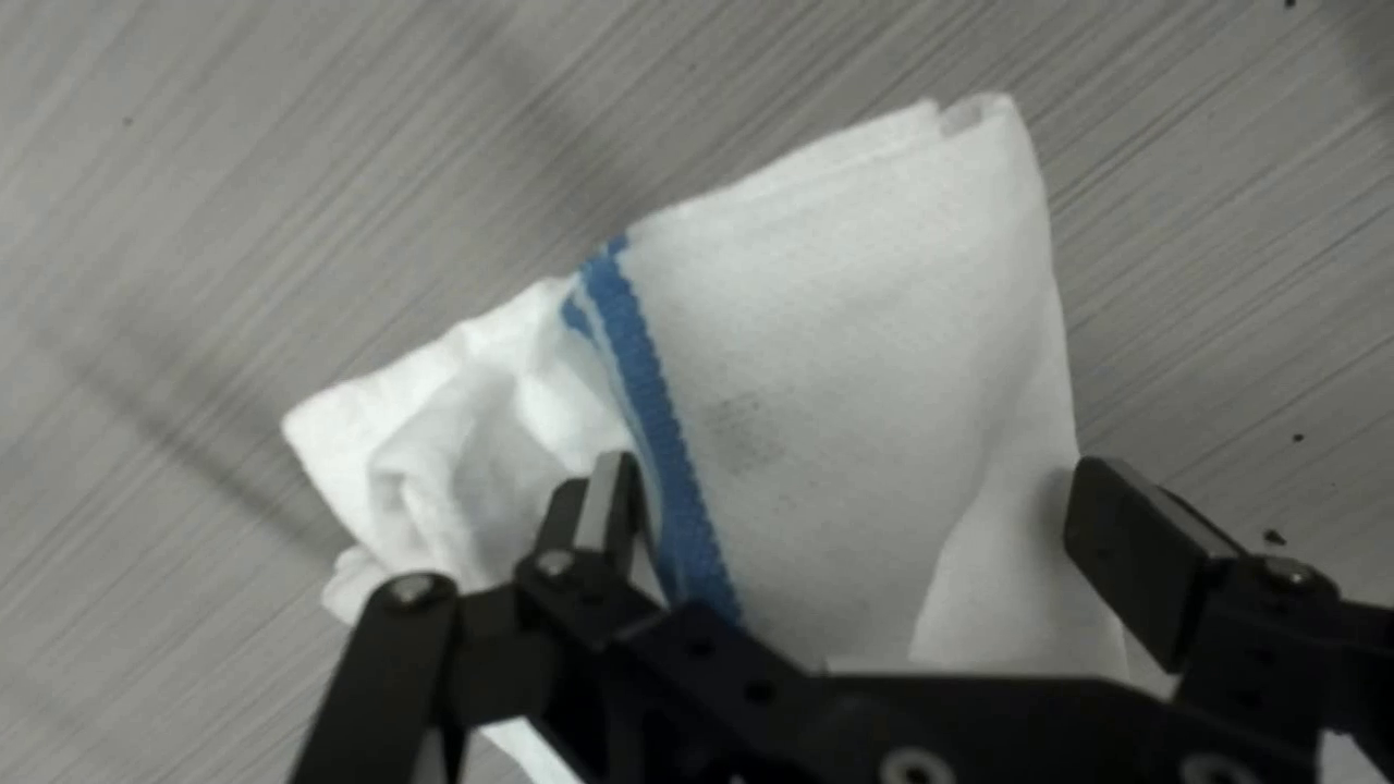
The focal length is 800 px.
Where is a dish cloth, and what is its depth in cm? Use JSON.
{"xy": [801, 341], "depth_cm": 12.6}
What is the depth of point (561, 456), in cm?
15.8
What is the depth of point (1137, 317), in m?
0.155
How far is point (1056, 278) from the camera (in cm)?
15.1
